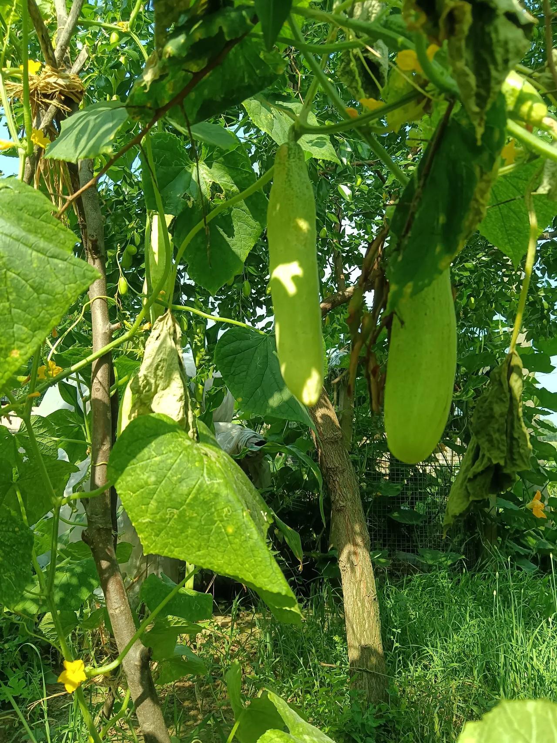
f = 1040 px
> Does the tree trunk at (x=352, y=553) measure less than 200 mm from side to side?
yes
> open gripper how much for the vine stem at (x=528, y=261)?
The span of the vine stem at (x=528, y=261) from edge to edge is 6 mm.
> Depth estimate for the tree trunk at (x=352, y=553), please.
The distance from the camera to the tree trunk at (x=352, y=553) is 2831 mm.
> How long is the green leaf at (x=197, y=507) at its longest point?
Tip to tip, the green leaf at (x=197, y=507) measures about 209 mm.
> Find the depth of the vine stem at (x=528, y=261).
The photo places the vine stem at (x=528, y=261) at a depth of 807 mm.
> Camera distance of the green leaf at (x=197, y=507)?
The depth of the green leaf at (x=197, y=507) is 845 mm.
